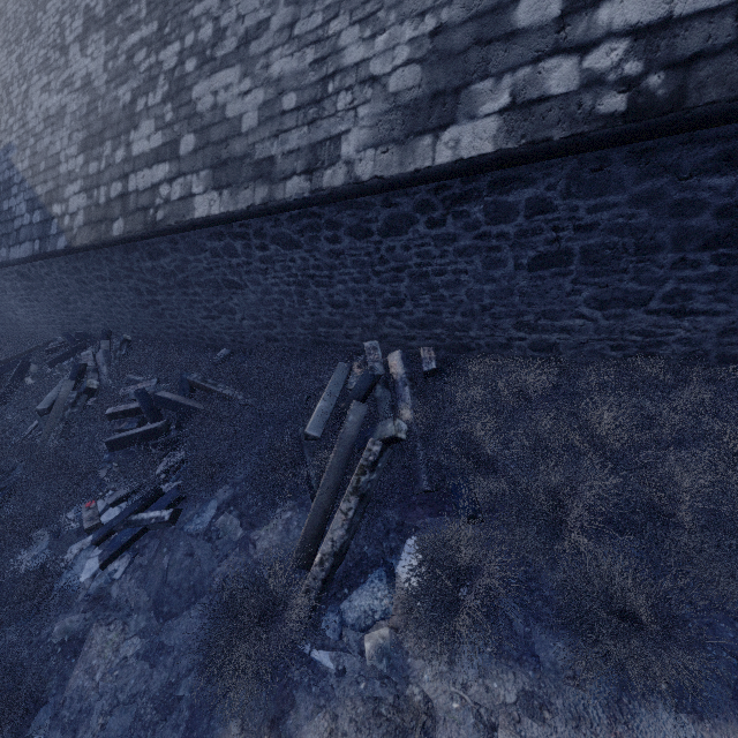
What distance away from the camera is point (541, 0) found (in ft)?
9.50

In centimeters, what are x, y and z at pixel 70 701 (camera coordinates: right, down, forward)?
(-312, 348, 386)

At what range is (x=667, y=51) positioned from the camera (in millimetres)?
2498

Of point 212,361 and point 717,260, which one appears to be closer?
point 717,260

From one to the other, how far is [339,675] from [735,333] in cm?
485

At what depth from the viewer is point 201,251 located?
5781mm

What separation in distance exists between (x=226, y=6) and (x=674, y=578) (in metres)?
7.94

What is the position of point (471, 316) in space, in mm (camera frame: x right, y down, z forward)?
(1281, -659, 4633)

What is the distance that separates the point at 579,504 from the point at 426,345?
276cm

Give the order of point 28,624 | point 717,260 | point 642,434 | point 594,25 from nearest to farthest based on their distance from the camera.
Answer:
point 594,25, point 717,260, point 642,434, point 28,624

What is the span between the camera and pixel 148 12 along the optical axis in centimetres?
576

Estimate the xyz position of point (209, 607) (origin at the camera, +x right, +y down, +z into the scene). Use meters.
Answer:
(-1.77, 2.64, 4.09)

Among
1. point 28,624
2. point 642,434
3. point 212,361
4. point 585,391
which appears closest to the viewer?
point 642,434

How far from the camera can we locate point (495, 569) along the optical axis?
318cm

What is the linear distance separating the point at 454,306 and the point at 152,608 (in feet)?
16.7

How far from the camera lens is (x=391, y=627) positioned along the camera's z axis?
11.0 feet

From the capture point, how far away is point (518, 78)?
2.97 meters

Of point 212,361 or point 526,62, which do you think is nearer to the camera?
point 526,62

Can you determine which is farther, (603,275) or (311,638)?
(603,275)

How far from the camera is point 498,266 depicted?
4.00 m

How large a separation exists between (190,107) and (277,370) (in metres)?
3.92

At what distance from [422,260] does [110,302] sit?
7.64 meters

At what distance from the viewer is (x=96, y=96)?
6.43m
